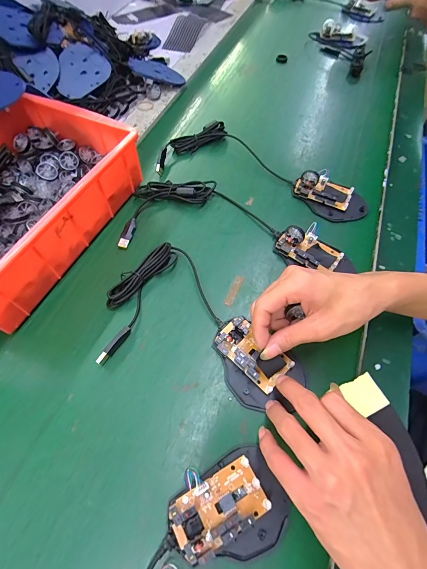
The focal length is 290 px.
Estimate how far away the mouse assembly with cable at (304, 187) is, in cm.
45.1
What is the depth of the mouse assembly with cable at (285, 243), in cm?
39.7
